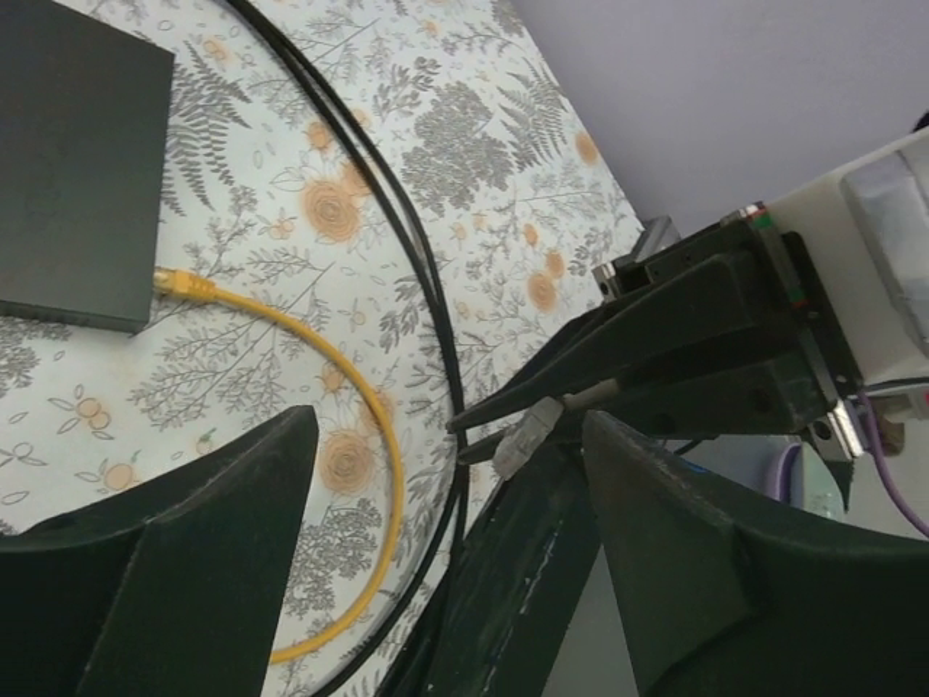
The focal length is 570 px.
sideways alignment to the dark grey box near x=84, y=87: left 18.4 cm
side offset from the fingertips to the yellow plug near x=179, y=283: left 14.5 cm
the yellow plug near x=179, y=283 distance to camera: 30.0 cm
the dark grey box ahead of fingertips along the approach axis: 19.9 cm
